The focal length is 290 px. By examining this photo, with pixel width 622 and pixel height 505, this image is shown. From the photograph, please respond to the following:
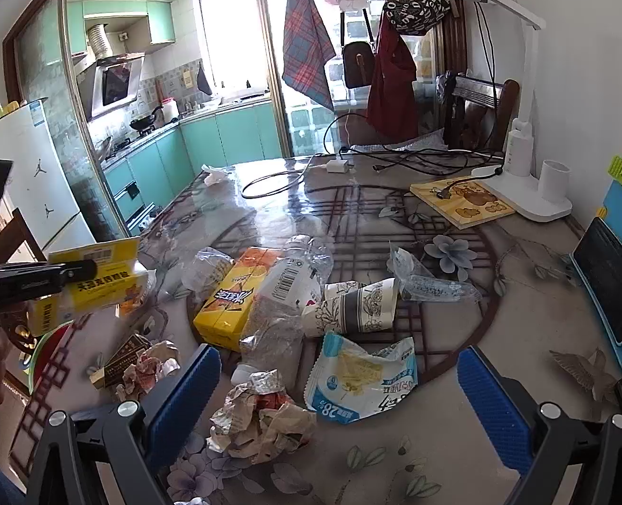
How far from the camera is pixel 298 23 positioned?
0.868 meters

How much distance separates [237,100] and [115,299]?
308.7 centimetres

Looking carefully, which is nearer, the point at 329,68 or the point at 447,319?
the point at 447,319

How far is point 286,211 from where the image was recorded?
0.524 m

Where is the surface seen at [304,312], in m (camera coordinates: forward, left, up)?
(0.264, 0.006, -0.055)

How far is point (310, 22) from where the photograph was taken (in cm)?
86.0

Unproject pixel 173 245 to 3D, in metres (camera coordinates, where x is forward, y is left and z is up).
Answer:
(0.507, 0.260, 0.016)

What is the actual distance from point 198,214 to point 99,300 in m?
0.490

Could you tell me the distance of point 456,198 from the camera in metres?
0.459

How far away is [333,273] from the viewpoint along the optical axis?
36.8 cm

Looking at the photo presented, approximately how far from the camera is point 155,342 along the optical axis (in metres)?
0.322

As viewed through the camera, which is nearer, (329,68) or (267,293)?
(267,293)

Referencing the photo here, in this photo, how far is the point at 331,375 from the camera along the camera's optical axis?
22.8 centimetres

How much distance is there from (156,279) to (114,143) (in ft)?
9.135

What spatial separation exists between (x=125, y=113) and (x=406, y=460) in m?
3.446

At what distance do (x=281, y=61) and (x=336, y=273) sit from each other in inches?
41.62

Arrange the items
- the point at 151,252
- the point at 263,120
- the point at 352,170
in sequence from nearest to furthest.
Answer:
the point at 151,252 → the point at 352,170 → the point at 263,120

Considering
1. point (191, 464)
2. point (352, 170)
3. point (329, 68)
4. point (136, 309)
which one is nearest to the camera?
point (191, 464)

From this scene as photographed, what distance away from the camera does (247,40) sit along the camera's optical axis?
2465 mm

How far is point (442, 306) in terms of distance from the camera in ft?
0.961

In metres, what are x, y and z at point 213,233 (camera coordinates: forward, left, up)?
(0.510, 0.177, 0.034)

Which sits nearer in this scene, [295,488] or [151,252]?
[295,488]

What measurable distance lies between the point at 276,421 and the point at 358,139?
1.141m
